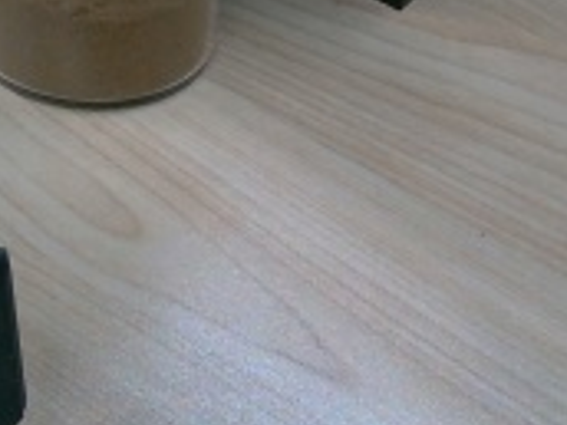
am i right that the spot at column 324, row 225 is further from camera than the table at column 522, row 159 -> no
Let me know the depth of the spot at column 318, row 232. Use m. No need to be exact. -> 0.14
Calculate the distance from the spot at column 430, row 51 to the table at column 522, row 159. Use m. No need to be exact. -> 0.04
